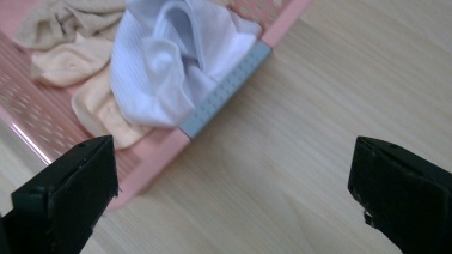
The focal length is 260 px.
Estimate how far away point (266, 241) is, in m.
0.209
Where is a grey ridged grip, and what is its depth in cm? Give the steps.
Location: (227, 89)
Edges: (185, 133), (265, 45)
Span in pixels = √((265 - 185)² + (133 - 45)²) = 119 px
True span ≈ 7.6 cm
Distance from the camera = focal length × true span / span in pixels = 260 × 7.6 / 119 = 16.6 cm
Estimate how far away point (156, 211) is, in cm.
21.7
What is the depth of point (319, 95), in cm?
24.7
